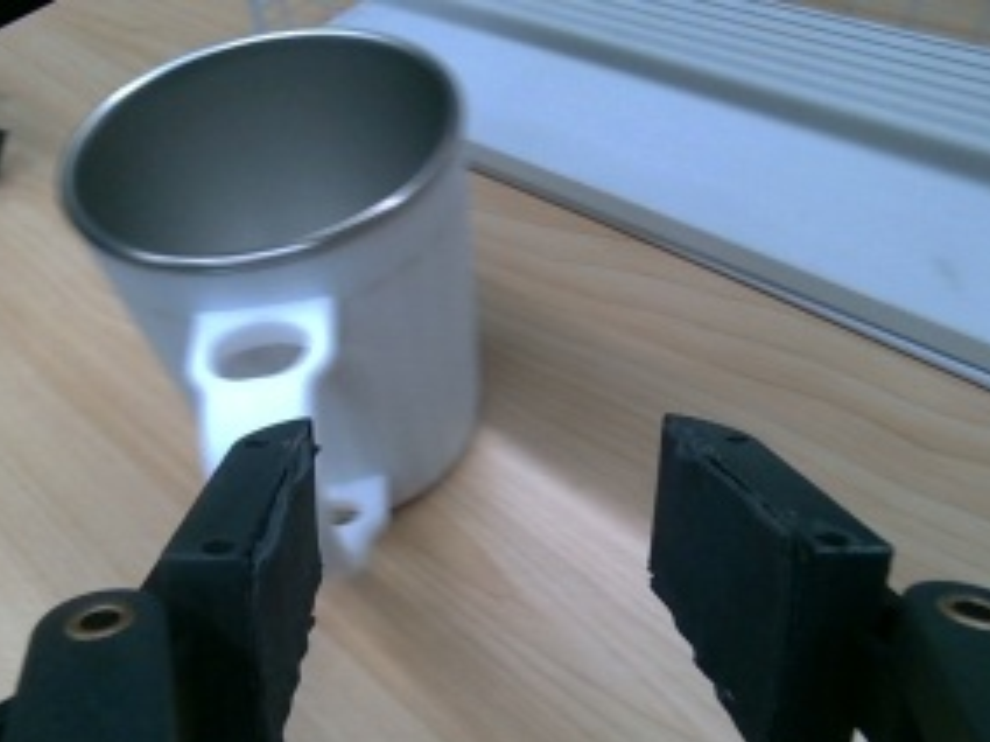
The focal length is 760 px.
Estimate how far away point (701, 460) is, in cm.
8.6
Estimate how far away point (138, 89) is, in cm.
17.5
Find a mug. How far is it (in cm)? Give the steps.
Pixel: (267, 183)
Opposite edges: (206, 49), (439, 476)
Size in pixels = √((439 − 206)² + (476 − 49)²) = 486 px
True size ≈ 12.2 cm
Depth = focal length × true size ÷ size in pixels = 760 × 12.2 ÷ 486 = 19.1 cm
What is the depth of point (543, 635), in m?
0.190
